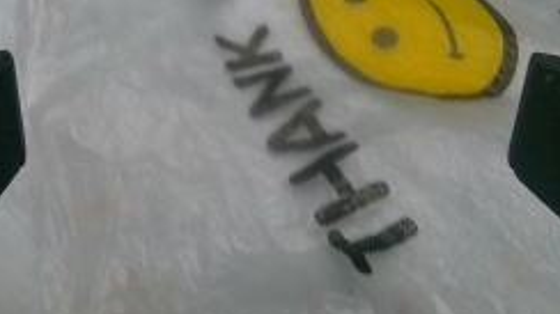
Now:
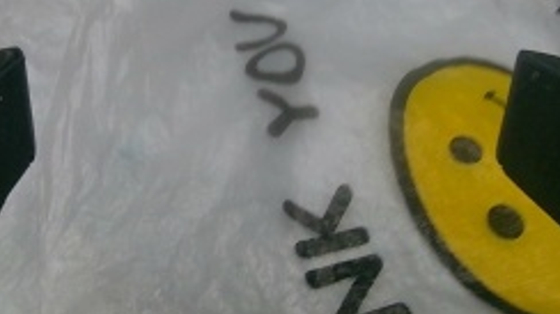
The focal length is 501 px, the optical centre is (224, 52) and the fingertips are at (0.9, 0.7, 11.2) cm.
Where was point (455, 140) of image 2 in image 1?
out of view
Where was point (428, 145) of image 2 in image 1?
out of view
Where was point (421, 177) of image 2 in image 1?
[321, 15]
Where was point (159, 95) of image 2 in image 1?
out of view
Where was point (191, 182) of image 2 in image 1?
[140, 23]
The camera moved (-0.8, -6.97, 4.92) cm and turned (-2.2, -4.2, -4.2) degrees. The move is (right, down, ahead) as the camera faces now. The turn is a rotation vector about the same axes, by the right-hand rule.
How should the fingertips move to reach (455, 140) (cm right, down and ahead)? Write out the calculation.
Match in image 1: out of view, so can't triangulate
Depth ≈ 19.4 cm
Right of the camera = (x - centre x) · depth / focal length = (455 - 224) · 19.4 / 501 = 8.9 cm
Down from the camera = (y - centre y) · depth / focal length = (140 - 52) · 19.4 / 501 = 3.4 cm
From the fingertips = (right, down, depth) - fingertips = (8.9, 3.4, 19.4) - (0.9, 0.7, 11.2) = (8.0, 2.7, 8.2) cm
Between the fingers? no
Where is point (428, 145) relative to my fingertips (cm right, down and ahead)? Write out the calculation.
Match in image 1: out of view, so can't triangulate
Depth ≈ 19.4 cm
Right of the camera = (x - centre x) · depth / focal length = (428 - 224) · 19.4 / 501 = 7.9 cm
Down from the camera = (y - centre y) · depth / focal length = (145 - 52) · 19.4 / 501 = 3.6 cm
From the fingertips = (right, down, depth) - fingertips = (7.9, 3.6, 19.4) - (0.9, 0.7, 11.2) = (7.0, 2.9, 8.2) cm
Between the fingers? no
